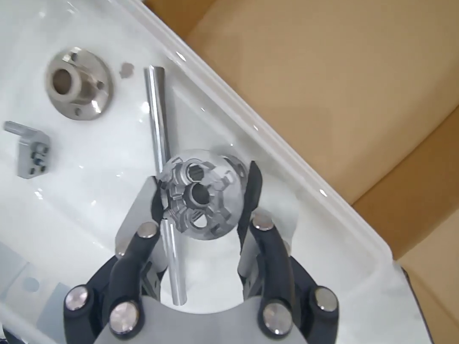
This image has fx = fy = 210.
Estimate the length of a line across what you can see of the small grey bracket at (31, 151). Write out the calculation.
Real span ≈ 4.7 cm
Opposite edges: (24, 125), (38, 175)
Span in the image = √((38 - 24)² + (175 - 125)²) = 52 px
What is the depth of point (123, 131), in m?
0.18
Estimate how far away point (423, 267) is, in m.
0.13
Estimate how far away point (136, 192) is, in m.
0.20
